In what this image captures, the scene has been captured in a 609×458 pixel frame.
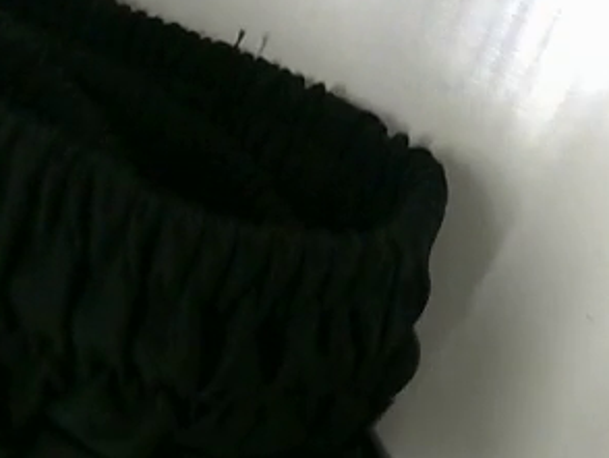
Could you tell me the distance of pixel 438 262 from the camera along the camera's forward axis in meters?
0.133

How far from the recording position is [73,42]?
13.5 centimetres

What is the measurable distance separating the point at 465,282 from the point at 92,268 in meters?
0.059

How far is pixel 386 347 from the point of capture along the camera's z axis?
11.4 centimetres

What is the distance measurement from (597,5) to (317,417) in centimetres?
6.8

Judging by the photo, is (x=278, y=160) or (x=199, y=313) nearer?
(x=199, y=313)

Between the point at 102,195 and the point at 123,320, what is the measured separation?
0.016m

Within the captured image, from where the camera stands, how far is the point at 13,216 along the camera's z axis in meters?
0.104

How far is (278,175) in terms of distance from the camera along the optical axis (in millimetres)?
129

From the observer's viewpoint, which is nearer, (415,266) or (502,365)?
(415,266)

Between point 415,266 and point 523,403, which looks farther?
point 523,403

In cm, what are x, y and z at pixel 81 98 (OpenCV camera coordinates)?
(-3.2, -1.9, 12.4)

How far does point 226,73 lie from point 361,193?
29 millimetres

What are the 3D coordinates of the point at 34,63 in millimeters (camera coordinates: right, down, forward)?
(-38, -23, 122)

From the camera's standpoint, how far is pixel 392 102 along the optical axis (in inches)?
5.08

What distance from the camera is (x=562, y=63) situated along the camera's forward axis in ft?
0.378

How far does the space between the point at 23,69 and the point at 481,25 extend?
0.214ft

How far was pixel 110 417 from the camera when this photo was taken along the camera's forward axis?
4.24 inches

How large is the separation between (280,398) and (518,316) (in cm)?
4.3

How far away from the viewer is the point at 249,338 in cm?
10.7

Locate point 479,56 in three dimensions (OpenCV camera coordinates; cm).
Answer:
(2.5, -2.4, 12.1)
